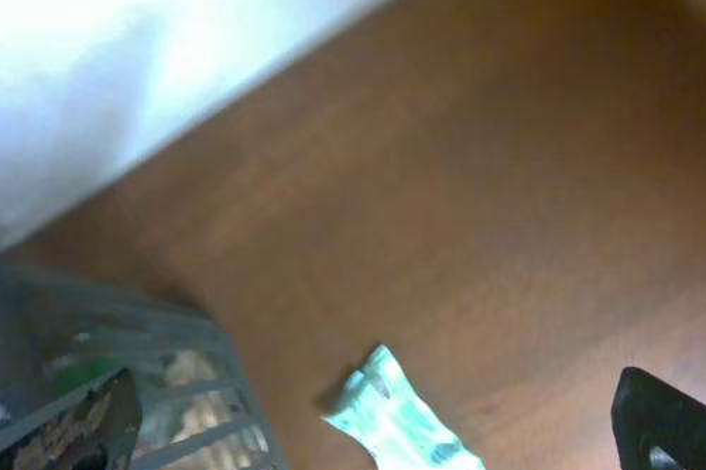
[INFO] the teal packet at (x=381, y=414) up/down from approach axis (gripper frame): 23.7 centimeters down
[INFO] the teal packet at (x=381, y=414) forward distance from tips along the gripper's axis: 21.5 centimeters
